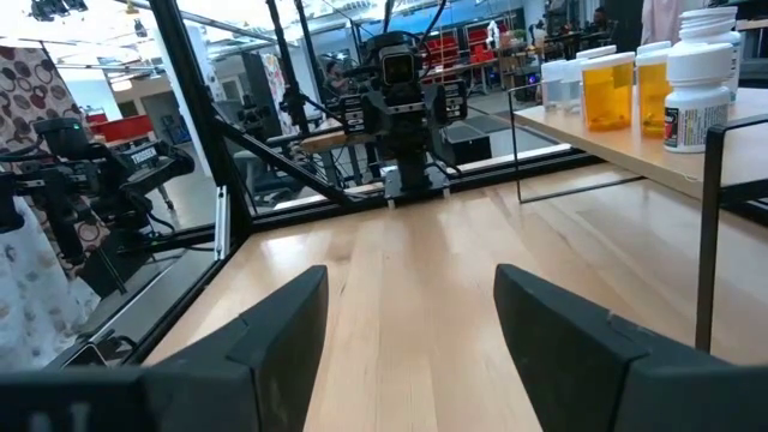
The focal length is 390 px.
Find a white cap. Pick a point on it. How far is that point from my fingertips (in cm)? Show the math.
Where the fingertips would meet: pixel (419, 281), depth ≈ 10.9 cm
White cap: pixel (697, 64), depth ≈ 24.4 cm
Forward = object depth − fingertip depth = 24.4 − 10.9 = 13.5 cm
Right of the fingertips ≈ 19.1 cm
Down from the fingertips ≈ -11.4 cm
Total distance = √(forward² + right² + down²) = √(13.5² + 19.1² + (-11.4)²) = 26.0 cm
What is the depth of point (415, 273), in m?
0.501
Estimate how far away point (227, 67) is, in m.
3.472
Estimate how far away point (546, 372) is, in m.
0.082
